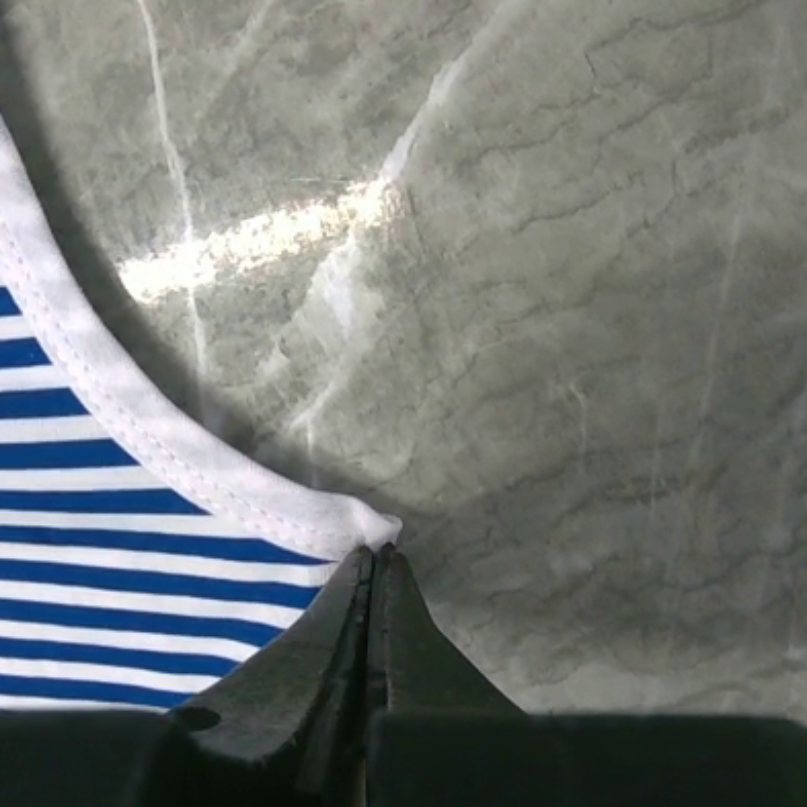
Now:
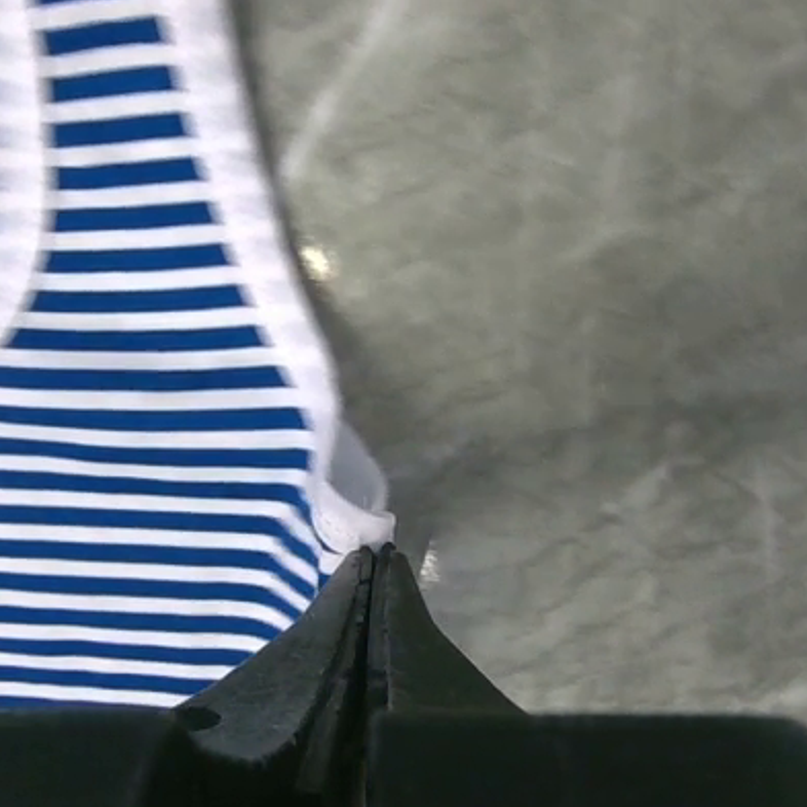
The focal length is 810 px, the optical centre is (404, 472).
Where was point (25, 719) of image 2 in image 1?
on the gripper
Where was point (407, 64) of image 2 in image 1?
[574, 27]
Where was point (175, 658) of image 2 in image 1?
hidden
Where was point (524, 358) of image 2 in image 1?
[701, 452]
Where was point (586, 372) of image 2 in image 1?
[787, 477]
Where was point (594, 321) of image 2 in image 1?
out of view
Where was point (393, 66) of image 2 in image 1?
[552, 30]
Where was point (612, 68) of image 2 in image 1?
out of view
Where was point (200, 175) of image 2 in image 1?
moved
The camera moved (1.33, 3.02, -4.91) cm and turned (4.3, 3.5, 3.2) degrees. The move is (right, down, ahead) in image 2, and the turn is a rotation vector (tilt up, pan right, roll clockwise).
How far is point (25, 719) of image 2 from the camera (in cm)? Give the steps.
Match in image 1: it moves with the camera, so can't triangulate
Depth by eye ≈ 3.4 cm
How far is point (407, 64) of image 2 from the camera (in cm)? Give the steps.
Match in image 1: (574, 27)
Lens distortion: small
Corrected for the turn = (574, 27) rotated by (-4.3, -3.5, -3.2) degrees = (495, 100)
Parallax in x = 495 - 407 = 88 px
Pixels from centre = 495 - 404 = 91 px
Depth = (focal length × move right - pixels from centre × move ahead) / parallax = (810 × 1.33 - 91 × (-4.91)) / 88 = (1077.3 - (-446.81)) / 88 = 1524.11 / 88 = 17.3 cm
